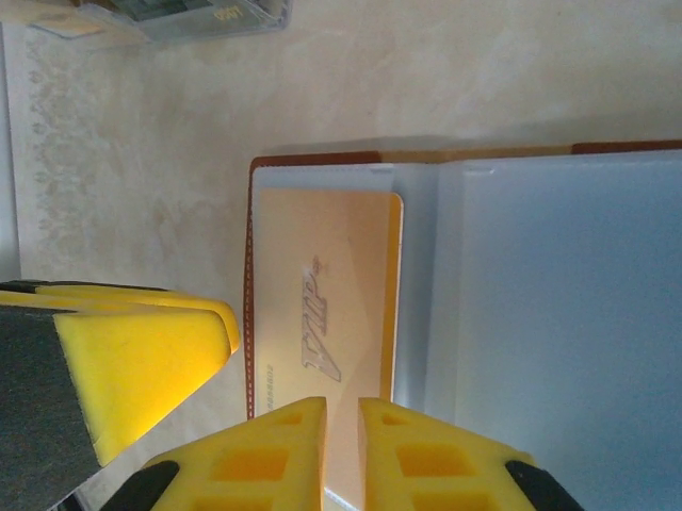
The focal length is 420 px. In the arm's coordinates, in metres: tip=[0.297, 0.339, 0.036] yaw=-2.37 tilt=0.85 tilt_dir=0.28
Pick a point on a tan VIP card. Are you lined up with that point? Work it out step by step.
Tan VIP card: pixel (325, 244)
Where the gripper would land if it went straight down: (383, 399)
Gap right in the picture ≈ -0.020 m
Gap up in the picture ≈ 0.037 m
Picture right, in the arm's axes = (cos(yaw), sin(yaw)) = (cos(-2.37), sin(-2.37)) = (-0.717, -0.697)
Picture up, in the arm's axes = (-sin(yaw), cos(yaw)) = (0.697, -0.717)
Move = gap right · picture right + gap up · picture up = -0.020 · (-0.717, -0.697) + 0.037 · (0.697, -0.717) = (0.040, -0.013) m
Target = tip + move = (0.297, 0.339) + (0.040, -0.013) = (0.337, 0.326) m
Length of the move = √(0.040² + (-0.013)²) = 0.042 m
Lined up (within 0.02 m)? 0.042 ≥ 0.02, so no
